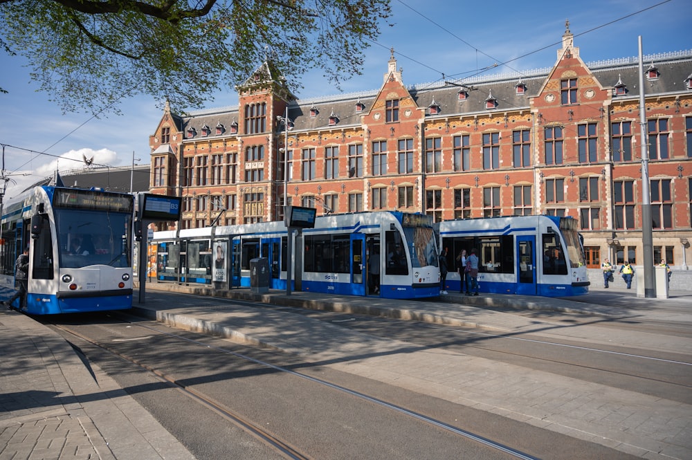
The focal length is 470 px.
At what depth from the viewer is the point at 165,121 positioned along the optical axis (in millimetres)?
51125

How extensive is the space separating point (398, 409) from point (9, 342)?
723 centimetres

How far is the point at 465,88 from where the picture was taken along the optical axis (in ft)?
127

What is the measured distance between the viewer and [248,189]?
45.0 meters

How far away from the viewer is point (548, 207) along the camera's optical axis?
35625mm

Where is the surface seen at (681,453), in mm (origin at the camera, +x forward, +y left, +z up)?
(4168, -2944, -1963)

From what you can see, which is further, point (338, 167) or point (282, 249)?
point (338, 167)

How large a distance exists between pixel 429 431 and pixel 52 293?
9.92 meters

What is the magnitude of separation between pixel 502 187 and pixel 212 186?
27.8m

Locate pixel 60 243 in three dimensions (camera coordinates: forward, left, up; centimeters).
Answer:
(1124, 676, -33)

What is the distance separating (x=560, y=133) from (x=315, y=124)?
21207 millimetres

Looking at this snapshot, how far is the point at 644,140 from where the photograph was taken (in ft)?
71.4

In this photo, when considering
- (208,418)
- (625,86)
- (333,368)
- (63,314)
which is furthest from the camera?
(625,86)

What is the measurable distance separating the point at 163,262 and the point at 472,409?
24.6 m

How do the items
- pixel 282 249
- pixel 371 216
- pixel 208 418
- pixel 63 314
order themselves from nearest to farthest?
pixel 208 418 → pixel 63 314 → pixel 371 216 → pixel 282 249

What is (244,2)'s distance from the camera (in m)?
12.5

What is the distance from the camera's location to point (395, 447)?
4348mm

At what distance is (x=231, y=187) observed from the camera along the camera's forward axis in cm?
4694

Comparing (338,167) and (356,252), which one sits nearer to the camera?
(356,252)

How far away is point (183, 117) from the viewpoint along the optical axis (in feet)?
177

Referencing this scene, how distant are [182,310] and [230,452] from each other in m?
9.35

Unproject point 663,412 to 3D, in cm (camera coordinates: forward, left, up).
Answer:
(525, -351, -202)
